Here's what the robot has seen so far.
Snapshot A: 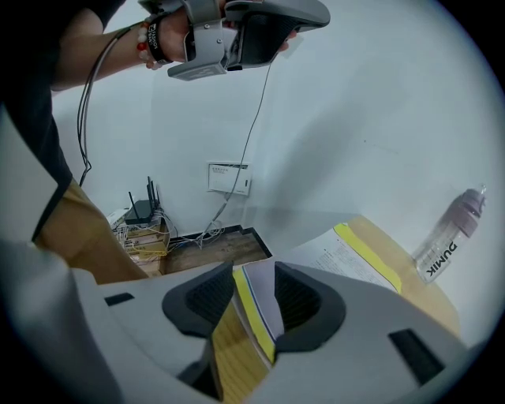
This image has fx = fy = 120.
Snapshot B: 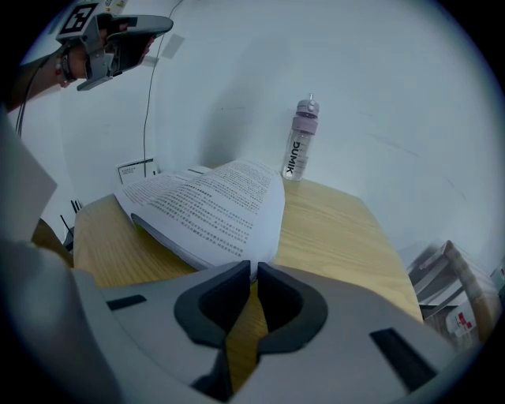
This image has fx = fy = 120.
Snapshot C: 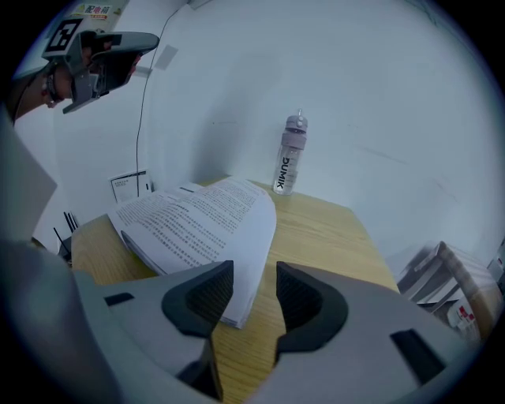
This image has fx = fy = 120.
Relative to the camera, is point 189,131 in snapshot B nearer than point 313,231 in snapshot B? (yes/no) no
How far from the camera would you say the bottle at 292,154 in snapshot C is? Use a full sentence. In camera coordinates, the bottle at 292,154 in snapshot C has a depth of 37.0 cm.
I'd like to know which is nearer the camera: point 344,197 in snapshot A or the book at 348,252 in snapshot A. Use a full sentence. Depth-wise, of point 344,197 in snapshot A and the book at 348,252 in snapshot A, the nearer is the book at 348,252 in snapshot A.
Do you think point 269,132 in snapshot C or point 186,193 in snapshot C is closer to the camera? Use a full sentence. Checking point 269,132 in snapshot C against point 186,193 in snapshot C, the one with less depth is point 186,193 in snapshot C.
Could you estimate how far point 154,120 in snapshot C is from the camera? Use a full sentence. The distance from the camera to point 154,120 in snapshot C is 65.3 cm.
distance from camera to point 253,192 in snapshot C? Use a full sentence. The picture puts point 253,192 in snapshot C at a depth of 25.7 cm.
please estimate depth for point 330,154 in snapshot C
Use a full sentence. The camera sees point 330,154 in snapshot C at a depth of 38.3 cm.
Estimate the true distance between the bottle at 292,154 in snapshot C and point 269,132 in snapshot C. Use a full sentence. The estimated distance from point 269,132 in snapshot C to the bottle at 292,154 in snapshot C is 16.2 cm.
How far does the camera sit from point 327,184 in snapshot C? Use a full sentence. The z-distance from the camera to point 327,184 in snapshot C is 42.8 cm.
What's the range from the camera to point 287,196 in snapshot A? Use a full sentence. The distance between the lens and point 287,196 in snapshot A is 72.6 cm.
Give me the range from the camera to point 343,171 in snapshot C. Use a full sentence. Seen from the camera, point 343,171 in snapshot C lies at a depth of 38.6 cm.
